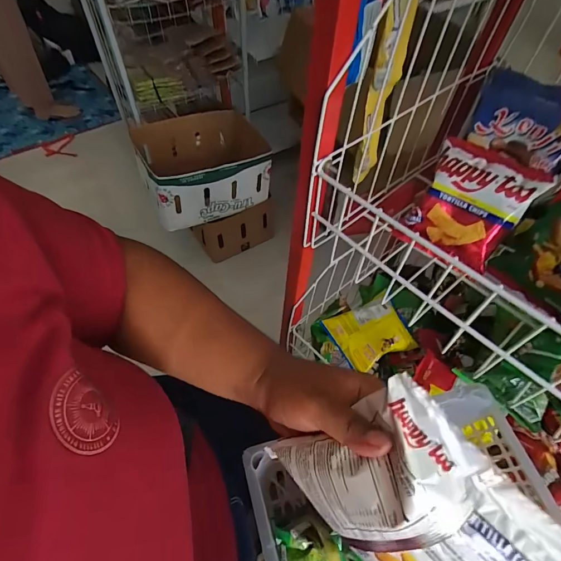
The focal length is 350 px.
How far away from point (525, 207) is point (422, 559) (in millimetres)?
377

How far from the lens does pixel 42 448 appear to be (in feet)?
0.488

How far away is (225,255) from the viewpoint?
1.413 m

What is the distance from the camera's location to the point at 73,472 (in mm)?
156

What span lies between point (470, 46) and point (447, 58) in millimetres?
47

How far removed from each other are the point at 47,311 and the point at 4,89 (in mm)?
2763

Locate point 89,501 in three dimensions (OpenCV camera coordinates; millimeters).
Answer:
(-92, 106, 157)

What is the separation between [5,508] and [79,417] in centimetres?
4.4

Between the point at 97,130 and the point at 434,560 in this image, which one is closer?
the point at 434,560

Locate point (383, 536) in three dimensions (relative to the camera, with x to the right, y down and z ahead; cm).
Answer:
(5.6, 14.2, 18.9)

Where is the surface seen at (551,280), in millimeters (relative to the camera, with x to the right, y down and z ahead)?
(299, 2, 402)

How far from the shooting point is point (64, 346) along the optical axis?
0.568 feet

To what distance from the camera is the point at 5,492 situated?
133mm

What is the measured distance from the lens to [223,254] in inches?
55.40

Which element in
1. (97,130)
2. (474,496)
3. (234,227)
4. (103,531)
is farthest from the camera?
(97,130)

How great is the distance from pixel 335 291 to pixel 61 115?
2119 millimetres

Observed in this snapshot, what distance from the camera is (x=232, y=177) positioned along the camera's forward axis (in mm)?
1141

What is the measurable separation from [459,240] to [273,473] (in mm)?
404

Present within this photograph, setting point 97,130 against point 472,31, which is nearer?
point 472,31

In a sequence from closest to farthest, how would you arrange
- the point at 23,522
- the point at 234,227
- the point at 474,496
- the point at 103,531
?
the point at 23,522, the point at 103,531, the point at 474,496, the point at 234,227

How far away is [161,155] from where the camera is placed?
52.18 inches

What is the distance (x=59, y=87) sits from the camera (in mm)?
2142

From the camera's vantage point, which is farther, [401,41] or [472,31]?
[472,31]
